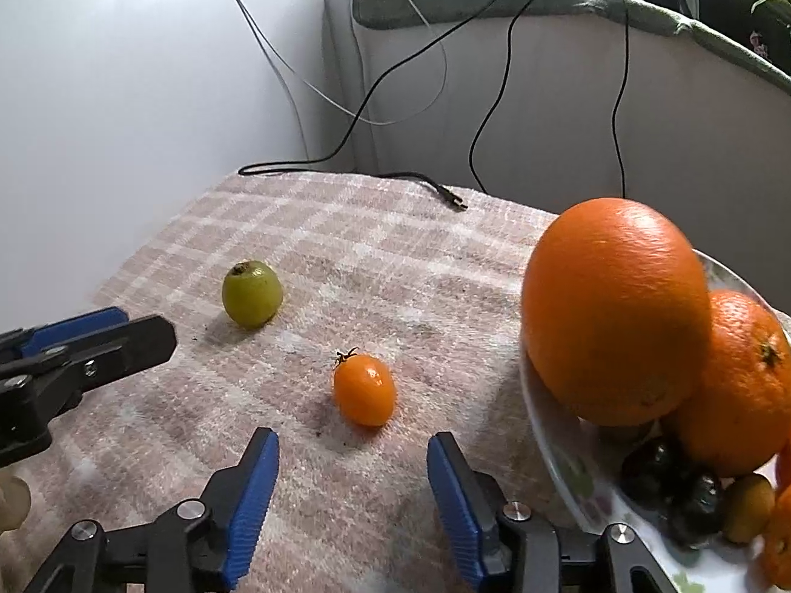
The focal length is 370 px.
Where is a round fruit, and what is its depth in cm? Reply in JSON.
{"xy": [251, 294], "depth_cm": 18.5}
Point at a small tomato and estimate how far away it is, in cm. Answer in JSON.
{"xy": [364, 389], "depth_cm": 14.2}
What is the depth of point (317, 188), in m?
0.29
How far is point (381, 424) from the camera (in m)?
0.14
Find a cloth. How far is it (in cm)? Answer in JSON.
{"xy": [407, 252], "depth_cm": 21.7}
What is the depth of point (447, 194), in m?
0.25
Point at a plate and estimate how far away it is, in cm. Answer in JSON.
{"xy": [558, 446], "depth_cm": 9.8}
